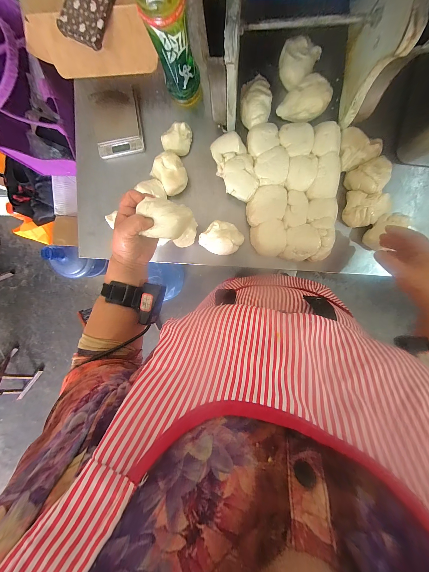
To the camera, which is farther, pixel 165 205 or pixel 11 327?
pixel 11 327

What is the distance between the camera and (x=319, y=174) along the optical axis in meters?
0.375

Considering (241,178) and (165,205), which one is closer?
(165,205)

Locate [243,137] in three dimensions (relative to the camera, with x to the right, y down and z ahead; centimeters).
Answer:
(6.2, -31.9, 43.3)

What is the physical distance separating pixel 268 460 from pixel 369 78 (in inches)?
20.01

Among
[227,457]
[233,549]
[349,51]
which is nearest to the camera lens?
[233,549]

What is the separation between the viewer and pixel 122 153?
0.450 metres

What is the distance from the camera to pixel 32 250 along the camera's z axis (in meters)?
1.395

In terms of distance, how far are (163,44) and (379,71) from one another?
1.065 feet

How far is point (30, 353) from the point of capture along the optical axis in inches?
56.40

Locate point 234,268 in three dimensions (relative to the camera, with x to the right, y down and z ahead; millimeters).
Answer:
(127, -109, 1286)

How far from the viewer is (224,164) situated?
0.397 metres

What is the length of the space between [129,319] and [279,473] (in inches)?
11.14

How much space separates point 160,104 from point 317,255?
0.471m

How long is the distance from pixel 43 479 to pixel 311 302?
31.3 cm

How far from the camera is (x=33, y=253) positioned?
4.593 feet

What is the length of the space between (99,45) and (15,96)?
389 millimetres

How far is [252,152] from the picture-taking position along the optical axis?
390 mm

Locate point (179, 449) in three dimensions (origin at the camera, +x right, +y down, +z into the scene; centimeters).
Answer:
(-2.5, 11.7, 14.4)

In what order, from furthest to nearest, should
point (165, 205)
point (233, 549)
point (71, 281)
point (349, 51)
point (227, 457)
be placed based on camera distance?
point (71, 281) > point (349, 51) > point (165, 205) > point (227, 457) > point (233, 549)

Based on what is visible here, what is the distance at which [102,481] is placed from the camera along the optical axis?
0.127 metres

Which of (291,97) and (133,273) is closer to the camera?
(133,273)

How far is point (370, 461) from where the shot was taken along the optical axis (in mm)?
132
